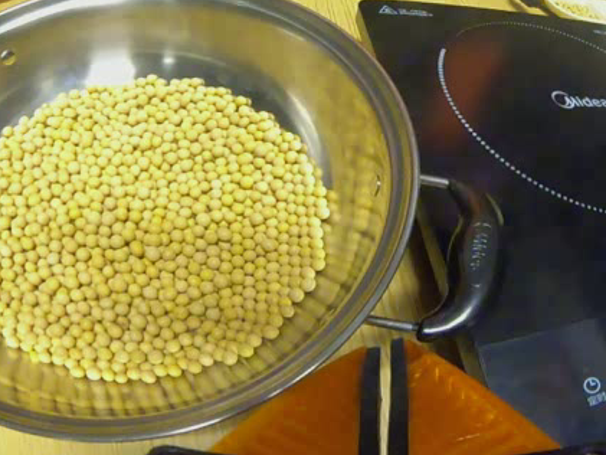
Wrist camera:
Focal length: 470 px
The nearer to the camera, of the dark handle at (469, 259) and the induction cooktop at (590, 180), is the dark handle.
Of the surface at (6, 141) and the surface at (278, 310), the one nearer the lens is the surface at (278, 310).
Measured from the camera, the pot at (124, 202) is 21.9 centimetres away.
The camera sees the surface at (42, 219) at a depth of 20.6 centimetres.
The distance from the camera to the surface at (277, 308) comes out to 19.3 centimetres.
